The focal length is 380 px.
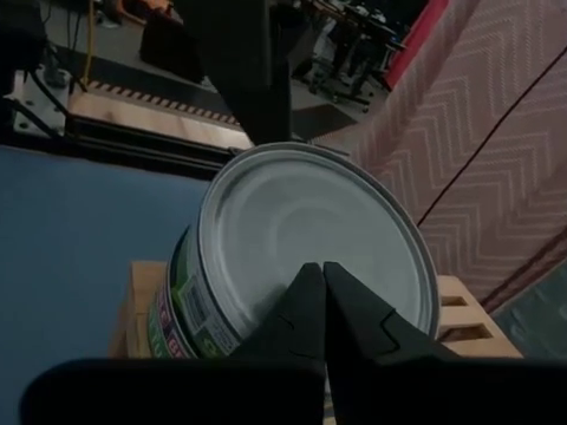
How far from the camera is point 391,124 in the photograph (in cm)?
154.2

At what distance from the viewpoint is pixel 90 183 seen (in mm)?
441

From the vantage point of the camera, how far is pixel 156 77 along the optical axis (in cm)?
286.2

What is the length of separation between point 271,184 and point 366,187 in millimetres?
36

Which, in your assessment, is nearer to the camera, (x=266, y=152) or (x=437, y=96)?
(x=266, y=152)

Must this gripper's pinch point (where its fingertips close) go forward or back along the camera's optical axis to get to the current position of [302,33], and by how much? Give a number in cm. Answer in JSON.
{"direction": "forward", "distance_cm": 8.4}

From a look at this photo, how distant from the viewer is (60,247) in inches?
14.18

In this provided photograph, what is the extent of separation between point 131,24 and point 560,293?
3.72 meters

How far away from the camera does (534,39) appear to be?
123.0cm

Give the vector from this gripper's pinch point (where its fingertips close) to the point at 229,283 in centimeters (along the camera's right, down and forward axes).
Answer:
(-2.3, -0.1, -1.2)

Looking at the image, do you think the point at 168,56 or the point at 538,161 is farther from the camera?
the point at 168,56

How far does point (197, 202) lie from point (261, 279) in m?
0.42

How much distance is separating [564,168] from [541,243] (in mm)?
274

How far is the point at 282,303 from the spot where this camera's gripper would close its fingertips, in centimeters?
3.3

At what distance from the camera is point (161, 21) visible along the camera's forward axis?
9.150 feet

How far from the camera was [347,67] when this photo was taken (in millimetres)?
4662

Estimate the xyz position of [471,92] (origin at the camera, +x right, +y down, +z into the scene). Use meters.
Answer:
(0.669, -0.426, 1.360)

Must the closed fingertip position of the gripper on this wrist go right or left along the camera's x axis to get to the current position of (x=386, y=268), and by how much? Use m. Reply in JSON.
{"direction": "right", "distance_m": 0.023}

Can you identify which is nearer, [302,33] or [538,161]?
[302,33]

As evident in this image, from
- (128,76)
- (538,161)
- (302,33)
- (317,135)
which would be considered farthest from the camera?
(317,135)

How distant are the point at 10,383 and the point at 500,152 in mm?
1500

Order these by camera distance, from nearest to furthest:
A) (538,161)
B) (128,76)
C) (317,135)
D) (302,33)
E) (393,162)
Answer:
1. (302,33)
2. (538,161)
3. (393,162)
4. (128,76)
5. (317,135)

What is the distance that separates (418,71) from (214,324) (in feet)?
5.11

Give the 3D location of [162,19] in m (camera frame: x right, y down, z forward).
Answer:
(-0.886, -1.409, 2.775)

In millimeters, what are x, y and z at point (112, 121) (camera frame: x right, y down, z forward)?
(-247, -132, 549)

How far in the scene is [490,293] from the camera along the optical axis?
4.882ft

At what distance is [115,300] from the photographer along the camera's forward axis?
1.128ft
